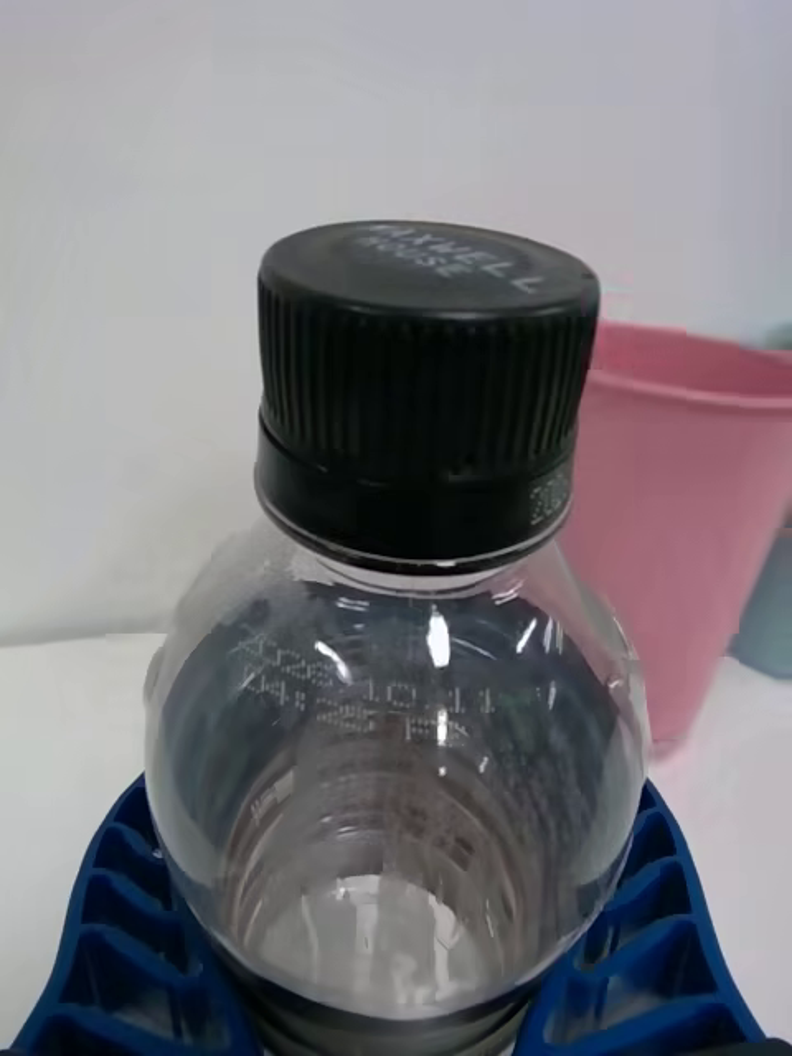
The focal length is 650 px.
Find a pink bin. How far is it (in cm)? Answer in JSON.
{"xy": [683, 474], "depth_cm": 28.6}
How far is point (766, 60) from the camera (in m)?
0.39
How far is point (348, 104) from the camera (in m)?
0.35
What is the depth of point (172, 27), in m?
0.31
